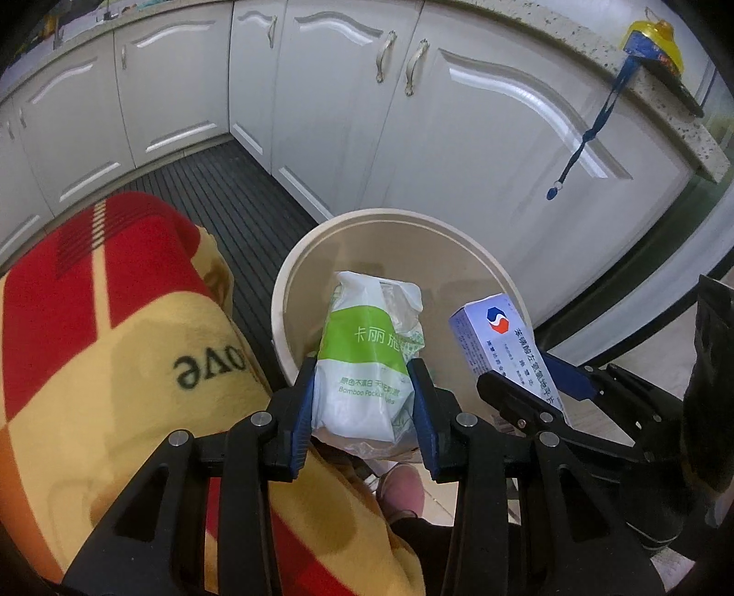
The point at <468, 461> appears at a camera distance of 6cm.
The estimated depth of the point at <382, 322> from the camera is 11cm.
By my estimate, the round cream trash bin at pixel <390, 215> is 31cm from the camera.
The box at pixel <504, 339> has a depth from the camera of 15cm.
From where the picture was taken, the point at <159, 265> is about 14cm away.
